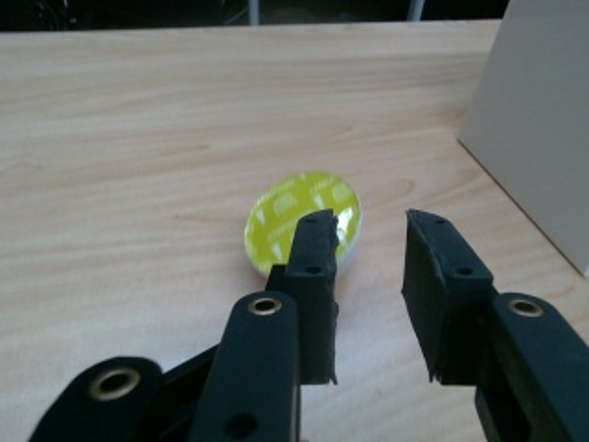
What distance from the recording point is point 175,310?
179 millimetres

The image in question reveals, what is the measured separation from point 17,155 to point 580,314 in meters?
0.316

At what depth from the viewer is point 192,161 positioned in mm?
247

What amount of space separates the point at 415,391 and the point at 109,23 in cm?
188.6

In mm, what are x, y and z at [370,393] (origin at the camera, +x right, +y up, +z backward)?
(31, -69, -157)

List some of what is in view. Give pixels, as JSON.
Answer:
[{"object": "cup", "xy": [277, 225]}]

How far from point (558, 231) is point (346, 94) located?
18.0 centimetres

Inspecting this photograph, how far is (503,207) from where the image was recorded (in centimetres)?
23.2

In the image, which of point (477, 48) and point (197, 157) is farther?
point (477, 48)

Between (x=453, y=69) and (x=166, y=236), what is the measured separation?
29.3cm

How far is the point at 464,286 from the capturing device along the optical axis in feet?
0.234

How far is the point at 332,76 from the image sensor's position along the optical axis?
32.7cm

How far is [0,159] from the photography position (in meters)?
0.239

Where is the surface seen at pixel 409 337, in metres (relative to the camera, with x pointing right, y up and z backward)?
(0.051, -0.052, -0.173)

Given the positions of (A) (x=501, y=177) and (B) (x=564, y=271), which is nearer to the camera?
(B) (x=564, y=271)

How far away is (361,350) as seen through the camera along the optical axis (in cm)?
16.9

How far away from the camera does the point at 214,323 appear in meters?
0.176
